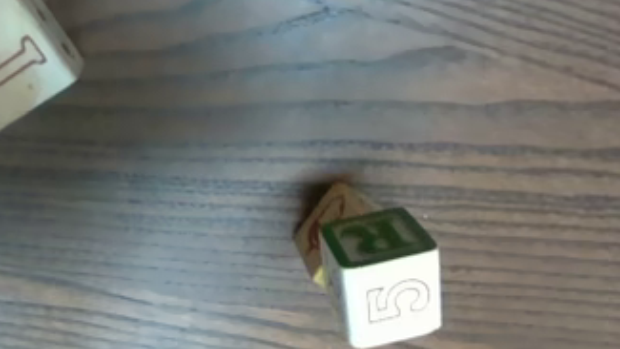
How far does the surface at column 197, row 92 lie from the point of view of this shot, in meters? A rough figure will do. Around 0.21 m.
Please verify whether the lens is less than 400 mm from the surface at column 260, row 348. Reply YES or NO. YES.
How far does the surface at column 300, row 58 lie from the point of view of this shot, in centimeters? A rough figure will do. Around 22 cm.
